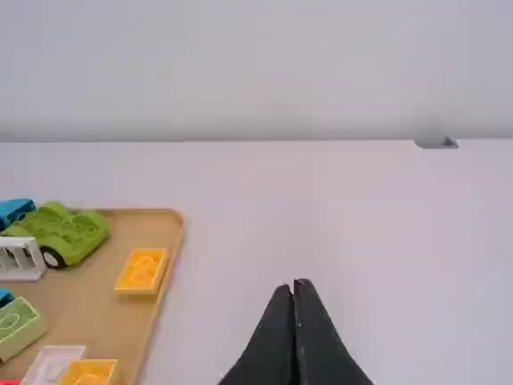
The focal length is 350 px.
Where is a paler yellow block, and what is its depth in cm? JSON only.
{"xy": [90, 371], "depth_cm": 23.4}
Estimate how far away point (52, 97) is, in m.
0.538
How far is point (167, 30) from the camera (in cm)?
49.3
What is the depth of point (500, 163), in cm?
50.9
